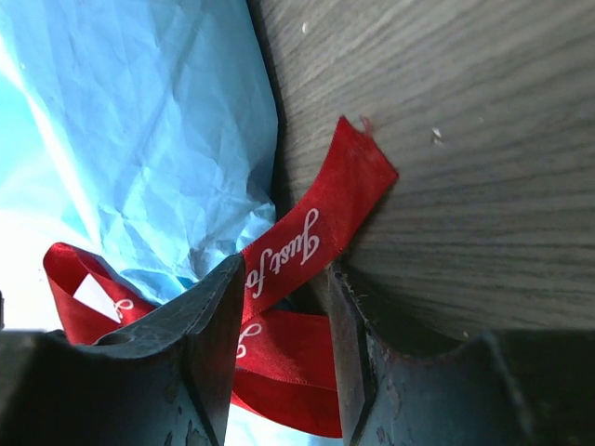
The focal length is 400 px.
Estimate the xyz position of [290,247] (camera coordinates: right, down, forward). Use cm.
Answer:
(-0.2, 0.8, 13.8)

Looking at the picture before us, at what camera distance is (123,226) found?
13.2 centimetres

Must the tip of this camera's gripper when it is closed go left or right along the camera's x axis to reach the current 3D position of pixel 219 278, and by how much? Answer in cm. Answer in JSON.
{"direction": "left", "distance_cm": 1.9}

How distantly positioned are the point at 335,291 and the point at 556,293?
5.8 cm

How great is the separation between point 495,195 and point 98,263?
7.40 inches

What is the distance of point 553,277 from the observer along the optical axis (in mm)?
78

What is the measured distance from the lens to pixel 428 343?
0.245 feet

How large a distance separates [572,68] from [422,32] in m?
0.03

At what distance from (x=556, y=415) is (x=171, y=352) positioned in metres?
0.05

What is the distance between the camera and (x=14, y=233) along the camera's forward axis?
52.4 centimetres

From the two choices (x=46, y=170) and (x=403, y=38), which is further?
(x=46, y=170)

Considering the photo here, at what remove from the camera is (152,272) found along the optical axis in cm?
15.8

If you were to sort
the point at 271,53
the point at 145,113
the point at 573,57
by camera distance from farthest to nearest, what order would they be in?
the point at 271,53 > the point at 145,113 > the point at 573,57

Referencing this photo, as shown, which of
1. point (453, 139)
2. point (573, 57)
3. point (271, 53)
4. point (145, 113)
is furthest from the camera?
point (271, 53)

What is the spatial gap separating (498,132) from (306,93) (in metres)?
0.07

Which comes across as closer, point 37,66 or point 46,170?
point 37,66

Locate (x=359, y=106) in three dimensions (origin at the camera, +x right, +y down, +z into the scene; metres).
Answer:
(0.017, -0.032, 0.109)

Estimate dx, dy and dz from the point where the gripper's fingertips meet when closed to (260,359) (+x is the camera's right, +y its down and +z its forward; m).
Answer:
(-0.009, 0.033, -0.001)

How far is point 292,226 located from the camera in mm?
135

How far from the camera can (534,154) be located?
0.239 feet

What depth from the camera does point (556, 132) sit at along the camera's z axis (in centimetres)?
6.8

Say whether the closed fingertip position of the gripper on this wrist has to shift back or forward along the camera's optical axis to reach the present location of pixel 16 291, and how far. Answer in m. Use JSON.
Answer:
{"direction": "forward", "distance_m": 0.374}

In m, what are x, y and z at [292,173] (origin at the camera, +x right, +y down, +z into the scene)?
(-0.002, -0.019, 0.156)

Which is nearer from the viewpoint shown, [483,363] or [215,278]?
[483,363]

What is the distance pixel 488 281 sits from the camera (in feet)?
0.30

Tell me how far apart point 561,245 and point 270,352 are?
10.3cm

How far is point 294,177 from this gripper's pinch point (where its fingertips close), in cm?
3.6
